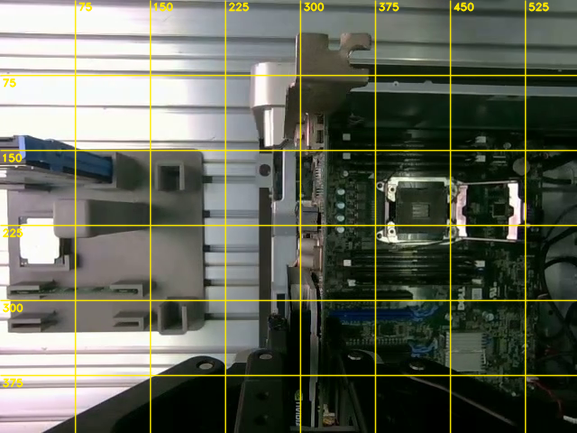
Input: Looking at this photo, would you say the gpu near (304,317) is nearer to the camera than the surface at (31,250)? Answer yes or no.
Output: Yes
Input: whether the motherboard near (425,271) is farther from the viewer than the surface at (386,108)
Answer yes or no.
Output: Yes
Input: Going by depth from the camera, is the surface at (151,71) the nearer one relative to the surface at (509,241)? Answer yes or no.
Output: No
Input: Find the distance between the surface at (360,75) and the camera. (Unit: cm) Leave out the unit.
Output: 11.0
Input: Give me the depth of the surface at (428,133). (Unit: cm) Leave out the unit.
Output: 39.3
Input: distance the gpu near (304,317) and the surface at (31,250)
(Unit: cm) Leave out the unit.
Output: 38.0
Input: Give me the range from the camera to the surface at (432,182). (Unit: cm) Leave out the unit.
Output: 39.6
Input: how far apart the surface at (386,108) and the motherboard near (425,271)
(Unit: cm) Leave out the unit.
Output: 19.2
